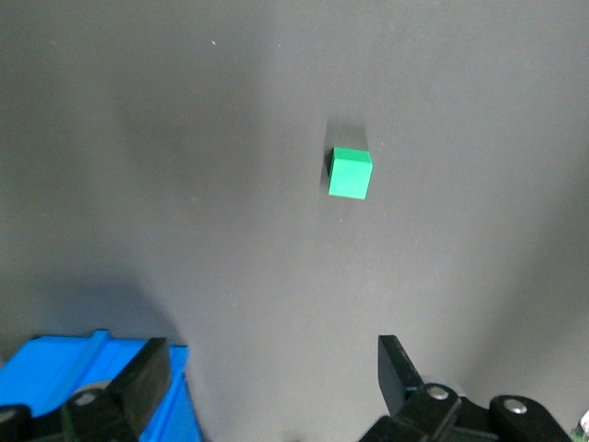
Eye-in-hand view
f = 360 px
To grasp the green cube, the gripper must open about 1.4 inches.
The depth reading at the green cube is 12.7 inches.
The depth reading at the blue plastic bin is 17.6 inches.
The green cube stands 1.4 inches high.
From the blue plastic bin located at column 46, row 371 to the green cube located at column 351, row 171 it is 17.8 inches.
